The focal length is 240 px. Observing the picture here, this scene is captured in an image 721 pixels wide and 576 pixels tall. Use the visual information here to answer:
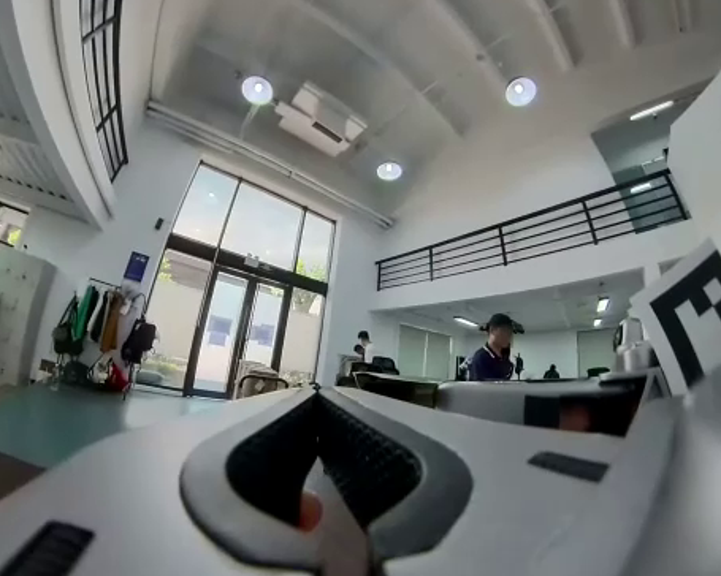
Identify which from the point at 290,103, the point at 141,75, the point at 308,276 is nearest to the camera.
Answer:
the point at 141,75

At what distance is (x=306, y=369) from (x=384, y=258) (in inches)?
133.65

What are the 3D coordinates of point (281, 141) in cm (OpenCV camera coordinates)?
(-169.4, -332.1, 462.8)

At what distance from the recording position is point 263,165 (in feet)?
14.865

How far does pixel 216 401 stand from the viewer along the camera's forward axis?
345.8 centimetres

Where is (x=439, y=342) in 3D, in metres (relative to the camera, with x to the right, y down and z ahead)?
(2.694, 1.848, 8.080)

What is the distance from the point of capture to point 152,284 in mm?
3001

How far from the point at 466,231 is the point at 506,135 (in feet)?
7.650

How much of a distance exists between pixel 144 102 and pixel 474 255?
22.048 feet

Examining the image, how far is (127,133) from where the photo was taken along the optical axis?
2318 mm

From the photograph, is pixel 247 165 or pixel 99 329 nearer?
pixel 99 329

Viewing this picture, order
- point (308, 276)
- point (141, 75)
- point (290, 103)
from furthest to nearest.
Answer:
point (308, 276), point (290, 103), point (141, 75)

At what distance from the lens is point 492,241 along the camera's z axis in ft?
14.272

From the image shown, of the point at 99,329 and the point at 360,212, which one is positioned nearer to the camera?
the point at 99,329

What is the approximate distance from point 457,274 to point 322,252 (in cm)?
308.3

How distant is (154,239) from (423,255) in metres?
5.354

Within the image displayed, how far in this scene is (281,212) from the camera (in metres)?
5.088

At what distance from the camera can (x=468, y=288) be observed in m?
4.442

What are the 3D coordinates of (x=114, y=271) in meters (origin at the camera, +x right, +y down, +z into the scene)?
(-3.595, -0.190, 2.434)

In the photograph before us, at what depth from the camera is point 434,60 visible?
343.6 centimetres

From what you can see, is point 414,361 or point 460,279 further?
point 414,361

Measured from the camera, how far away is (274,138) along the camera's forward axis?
14.825ft

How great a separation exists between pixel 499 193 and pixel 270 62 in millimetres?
5068
